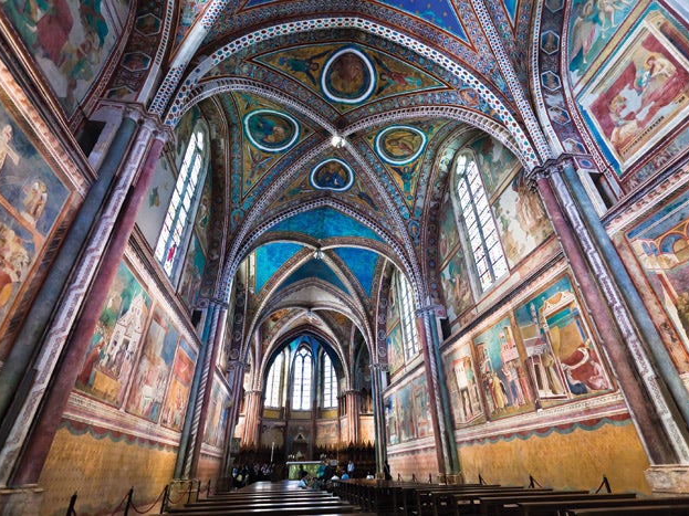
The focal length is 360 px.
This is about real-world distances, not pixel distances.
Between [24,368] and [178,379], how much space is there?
6.49 m

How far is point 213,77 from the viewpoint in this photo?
31.5ft

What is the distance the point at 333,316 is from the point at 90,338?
23.3 m

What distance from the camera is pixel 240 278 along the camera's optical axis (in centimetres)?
1892

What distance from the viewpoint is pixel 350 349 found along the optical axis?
94.2 ft

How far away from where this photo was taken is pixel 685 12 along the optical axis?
19.9 feet

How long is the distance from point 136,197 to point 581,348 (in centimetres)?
914

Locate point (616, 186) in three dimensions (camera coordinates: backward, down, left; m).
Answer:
(-7.21, -1.46, -5.55)

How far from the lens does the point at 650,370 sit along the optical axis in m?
5.64

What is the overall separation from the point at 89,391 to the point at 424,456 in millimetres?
12697

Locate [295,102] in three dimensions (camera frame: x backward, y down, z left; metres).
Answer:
(-12.03, -5.25, 1.63)

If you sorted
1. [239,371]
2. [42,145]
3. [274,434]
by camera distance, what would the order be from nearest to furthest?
[42,145], [239,371], [274,434]

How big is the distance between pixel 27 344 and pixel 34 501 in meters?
1.76

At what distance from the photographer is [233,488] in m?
19.5

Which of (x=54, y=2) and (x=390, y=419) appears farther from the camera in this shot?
(x=390, y=419)

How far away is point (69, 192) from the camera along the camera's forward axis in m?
5.26

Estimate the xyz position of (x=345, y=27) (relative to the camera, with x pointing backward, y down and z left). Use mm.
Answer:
(-10517, -6810, -36)

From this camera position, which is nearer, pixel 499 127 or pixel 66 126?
pixel 66 126

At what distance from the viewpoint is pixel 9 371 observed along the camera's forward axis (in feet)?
13.8

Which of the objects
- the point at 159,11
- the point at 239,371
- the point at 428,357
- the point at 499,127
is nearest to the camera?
the point at 159,11

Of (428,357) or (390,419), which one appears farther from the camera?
(390,419)

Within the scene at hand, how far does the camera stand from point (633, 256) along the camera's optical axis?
6321mm

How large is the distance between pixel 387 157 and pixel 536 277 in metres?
7.93
